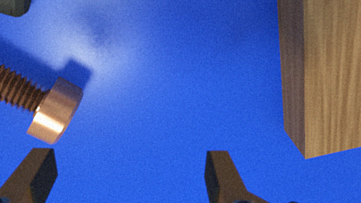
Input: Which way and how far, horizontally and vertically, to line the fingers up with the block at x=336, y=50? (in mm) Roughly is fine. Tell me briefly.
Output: Jog 100 millimetres right and 34 millimetres up.
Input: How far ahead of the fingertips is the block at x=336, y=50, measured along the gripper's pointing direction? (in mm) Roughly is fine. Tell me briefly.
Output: 47 millimetres.
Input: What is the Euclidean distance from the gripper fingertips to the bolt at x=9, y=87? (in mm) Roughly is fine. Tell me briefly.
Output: 88 millimetres.
